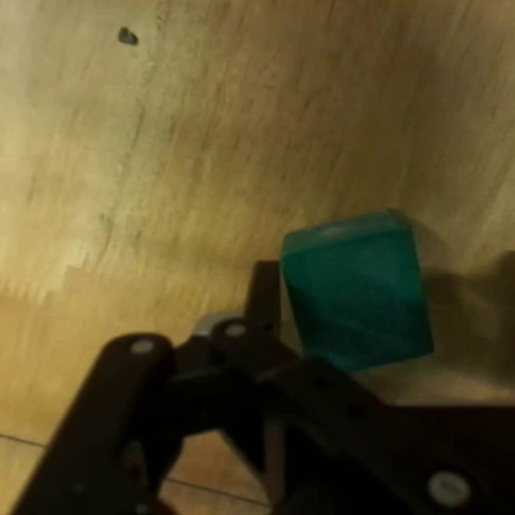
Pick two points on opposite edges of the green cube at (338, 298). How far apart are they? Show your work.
Actual size ≈ 3.8 cm
Endpoints: (291, 309), (423, 279)
Size in pixels = √((423 − 291)² + (309 − 279)²) = 135 px
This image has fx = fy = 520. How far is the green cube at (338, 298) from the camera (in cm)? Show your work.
Depth = focal length × actual size ÷ size in pixels = 520 × 3.8 ÷ 135 = 14.6 cm
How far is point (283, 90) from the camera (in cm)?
16.5
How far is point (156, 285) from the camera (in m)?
0.178
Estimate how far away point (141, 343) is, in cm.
10.6
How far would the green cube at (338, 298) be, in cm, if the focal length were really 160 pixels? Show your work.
Depth = focal length × actual size ÷ size in pixels = 160 × 3.8 ÷ 135 = 4.5 cm
